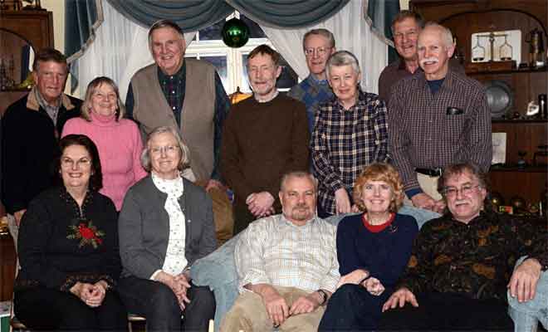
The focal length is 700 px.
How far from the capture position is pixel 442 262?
10.9ft

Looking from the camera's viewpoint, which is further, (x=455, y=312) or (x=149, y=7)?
(x=149, y=7)

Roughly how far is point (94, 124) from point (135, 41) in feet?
7.44

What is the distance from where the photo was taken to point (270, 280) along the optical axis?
3.48m

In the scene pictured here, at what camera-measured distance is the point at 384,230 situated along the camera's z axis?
136 inches

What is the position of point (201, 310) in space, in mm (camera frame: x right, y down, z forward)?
(-354, 702, 3428)

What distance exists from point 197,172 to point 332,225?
38.4 inches

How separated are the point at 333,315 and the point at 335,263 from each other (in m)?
0.35

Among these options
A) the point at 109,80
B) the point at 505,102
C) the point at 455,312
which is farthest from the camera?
the point at 505,102

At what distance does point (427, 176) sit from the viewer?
12.3ft

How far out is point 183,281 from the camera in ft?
11.4

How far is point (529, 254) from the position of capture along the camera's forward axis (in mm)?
3236

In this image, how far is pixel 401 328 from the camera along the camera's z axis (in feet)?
10.2

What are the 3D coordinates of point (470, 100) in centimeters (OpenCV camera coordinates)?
(102, -34, 366)

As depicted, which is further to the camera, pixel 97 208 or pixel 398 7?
pixel 398 7

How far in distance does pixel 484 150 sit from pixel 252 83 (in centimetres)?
130

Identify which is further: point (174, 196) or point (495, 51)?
point (495, 51)

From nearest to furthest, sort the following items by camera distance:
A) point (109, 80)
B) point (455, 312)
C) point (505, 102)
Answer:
point (455, 312), point (109, 80), point (505, 102)

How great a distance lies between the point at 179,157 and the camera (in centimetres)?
365

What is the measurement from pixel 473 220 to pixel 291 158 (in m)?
1.07

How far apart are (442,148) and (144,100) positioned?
1.74 m

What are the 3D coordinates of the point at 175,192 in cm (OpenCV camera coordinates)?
(-51, 14, 366)

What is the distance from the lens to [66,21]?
5.80 m
